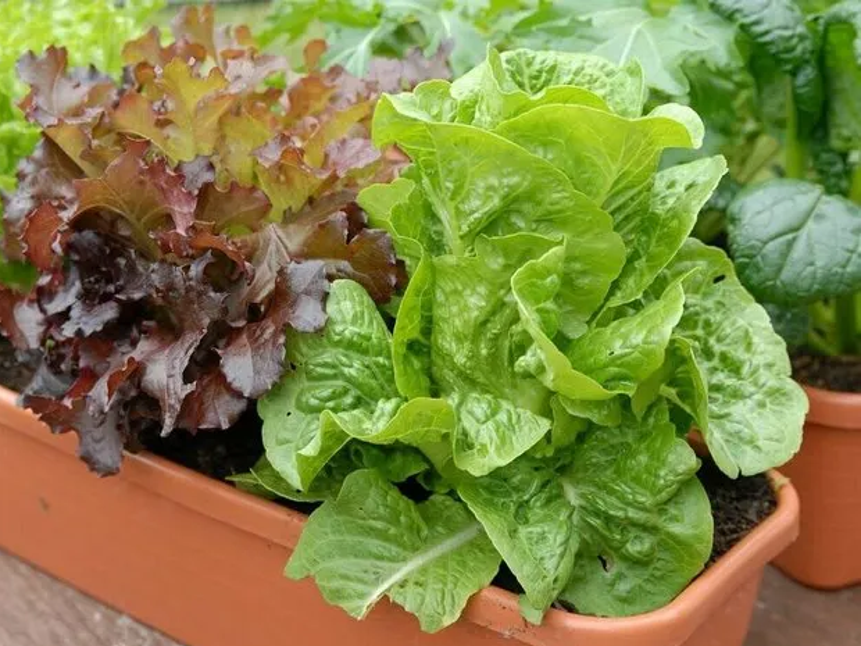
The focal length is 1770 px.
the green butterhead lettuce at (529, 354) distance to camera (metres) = 0.822
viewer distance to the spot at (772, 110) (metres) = 1.108
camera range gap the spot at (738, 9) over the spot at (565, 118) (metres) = 0.235
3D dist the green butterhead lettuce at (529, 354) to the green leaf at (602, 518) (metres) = 0.094
